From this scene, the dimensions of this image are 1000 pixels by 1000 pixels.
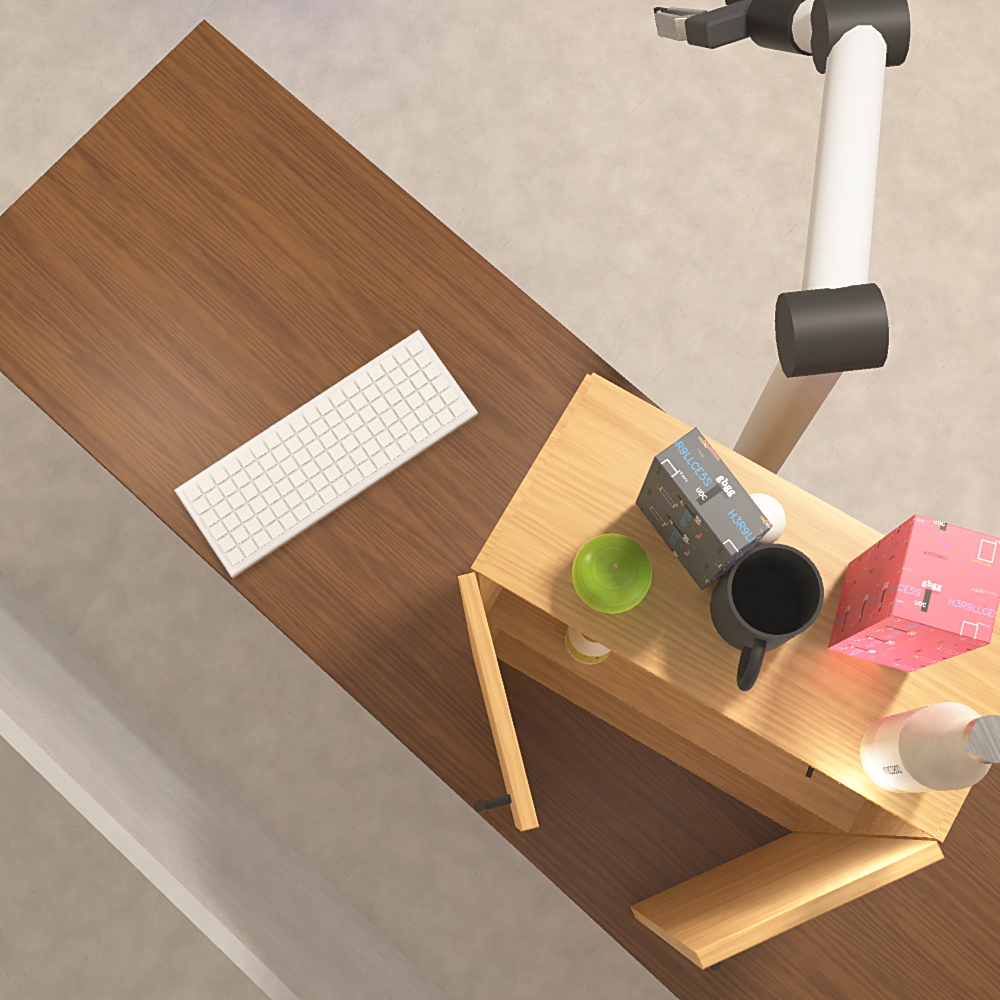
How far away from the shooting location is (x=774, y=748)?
1444 millimetres

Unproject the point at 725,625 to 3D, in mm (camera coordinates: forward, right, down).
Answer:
(1133, 173, 96)

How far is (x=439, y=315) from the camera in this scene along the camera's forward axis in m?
1.853

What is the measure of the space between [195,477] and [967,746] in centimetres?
110.2

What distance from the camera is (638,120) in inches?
112.26

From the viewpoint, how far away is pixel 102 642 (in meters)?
2.643

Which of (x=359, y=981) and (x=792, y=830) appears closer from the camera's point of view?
(x=792, y=830)

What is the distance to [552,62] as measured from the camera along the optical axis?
2877 mm

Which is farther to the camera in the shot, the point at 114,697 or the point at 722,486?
the point at 114,697

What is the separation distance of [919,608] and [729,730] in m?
0.495

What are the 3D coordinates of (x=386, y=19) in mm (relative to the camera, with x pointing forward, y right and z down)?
(2898, -222, -941)

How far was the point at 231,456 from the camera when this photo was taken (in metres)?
1.801

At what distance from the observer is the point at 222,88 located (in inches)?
75.52

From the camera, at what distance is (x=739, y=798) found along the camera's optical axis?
1.720 m

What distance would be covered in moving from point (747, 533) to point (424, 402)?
0.840 metres

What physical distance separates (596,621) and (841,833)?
17.61 inches

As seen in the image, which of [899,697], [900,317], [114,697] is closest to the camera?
[899,697]
